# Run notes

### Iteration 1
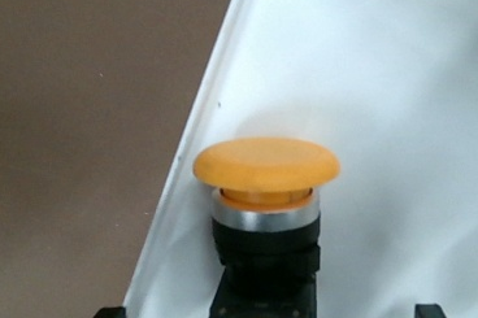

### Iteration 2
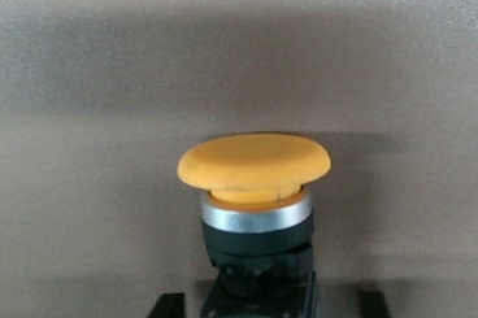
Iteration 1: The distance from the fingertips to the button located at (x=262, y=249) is 4.1 cm.
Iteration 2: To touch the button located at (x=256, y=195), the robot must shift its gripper 0.2 cm left, 4.8 cm up and 3.0 cm back.
